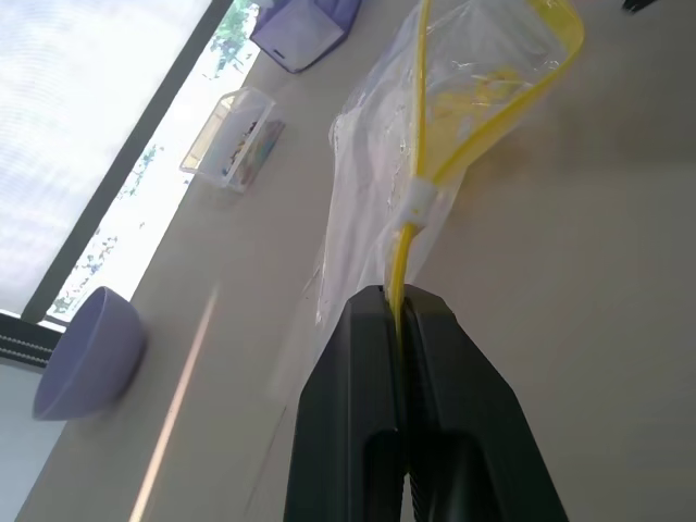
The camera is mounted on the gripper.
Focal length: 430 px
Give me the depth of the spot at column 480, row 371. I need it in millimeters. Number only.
67
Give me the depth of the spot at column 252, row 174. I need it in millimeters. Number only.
443
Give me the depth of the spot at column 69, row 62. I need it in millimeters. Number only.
691
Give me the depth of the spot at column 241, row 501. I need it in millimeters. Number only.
221
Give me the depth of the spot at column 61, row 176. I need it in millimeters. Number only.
711
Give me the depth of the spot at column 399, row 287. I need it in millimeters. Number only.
86
